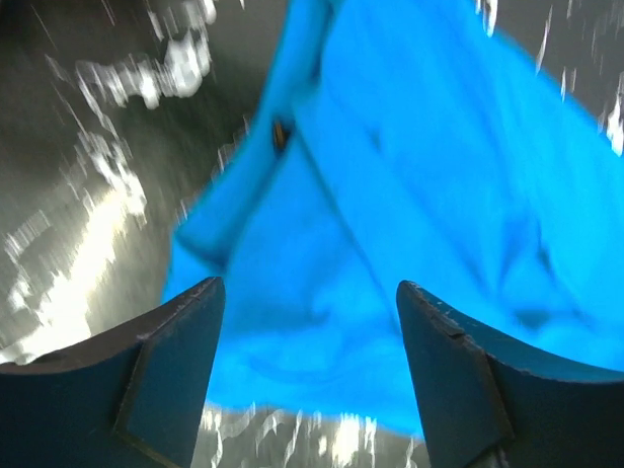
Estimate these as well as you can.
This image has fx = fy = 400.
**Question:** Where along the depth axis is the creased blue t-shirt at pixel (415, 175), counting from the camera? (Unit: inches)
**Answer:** 9.2 in

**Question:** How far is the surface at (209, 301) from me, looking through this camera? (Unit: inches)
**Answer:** 5.1 in

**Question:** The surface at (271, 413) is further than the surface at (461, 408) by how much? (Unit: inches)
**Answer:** 6.2 in

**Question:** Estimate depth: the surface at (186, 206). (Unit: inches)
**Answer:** 8.5 in

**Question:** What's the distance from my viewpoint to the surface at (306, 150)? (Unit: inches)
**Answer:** 8.6 in

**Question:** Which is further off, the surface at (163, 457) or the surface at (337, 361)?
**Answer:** The surface at (337, 361)

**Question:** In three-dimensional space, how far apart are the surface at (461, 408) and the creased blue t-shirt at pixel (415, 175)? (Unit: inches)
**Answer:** 6.5 in

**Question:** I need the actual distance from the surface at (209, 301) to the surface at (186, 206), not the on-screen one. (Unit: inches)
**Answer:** 4.0 in

